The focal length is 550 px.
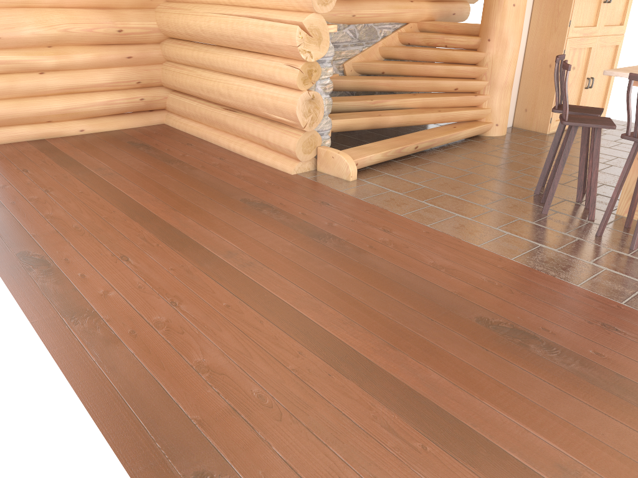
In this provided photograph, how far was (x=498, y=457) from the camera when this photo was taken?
2385 mm

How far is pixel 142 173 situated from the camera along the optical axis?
5.88 meters

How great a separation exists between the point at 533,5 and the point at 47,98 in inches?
262

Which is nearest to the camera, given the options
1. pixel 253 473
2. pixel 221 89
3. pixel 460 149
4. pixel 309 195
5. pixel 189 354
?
pixel 253 473

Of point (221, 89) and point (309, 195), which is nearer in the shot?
point (309, 195)

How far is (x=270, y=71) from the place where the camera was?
5871 mm

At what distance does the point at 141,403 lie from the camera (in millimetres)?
2644

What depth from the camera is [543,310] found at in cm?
351

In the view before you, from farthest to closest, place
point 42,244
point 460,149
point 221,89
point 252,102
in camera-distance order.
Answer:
1. point 460,149
2. point 221,89
3. point 252,102
4. point 42,244

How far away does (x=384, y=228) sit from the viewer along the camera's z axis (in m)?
4.68

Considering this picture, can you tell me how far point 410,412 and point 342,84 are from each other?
18.1ft

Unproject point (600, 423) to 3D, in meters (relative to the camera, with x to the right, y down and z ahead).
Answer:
(1.32, 0.87, 2.59)

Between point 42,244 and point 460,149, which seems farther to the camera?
point 460,149

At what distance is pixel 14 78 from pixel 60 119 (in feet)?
2.34

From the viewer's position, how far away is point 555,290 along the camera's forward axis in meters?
3.75

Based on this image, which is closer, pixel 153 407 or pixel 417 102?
pixel 153 407

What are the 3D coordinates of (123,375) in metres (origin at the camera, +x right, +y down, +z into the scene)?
(-1.00, 0.70, 2.83)

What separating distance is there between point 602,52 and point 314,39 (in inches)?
207

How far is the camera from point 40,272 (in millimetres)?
3813

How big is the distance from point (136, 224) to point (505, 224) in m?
3.16

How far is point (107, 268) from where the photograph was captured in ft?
12.8

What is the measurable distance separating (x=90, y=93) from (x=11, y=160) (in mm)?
1619

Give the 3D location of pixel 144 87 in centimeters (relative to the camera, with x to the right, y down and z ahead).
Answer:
(-247, -215, 782)
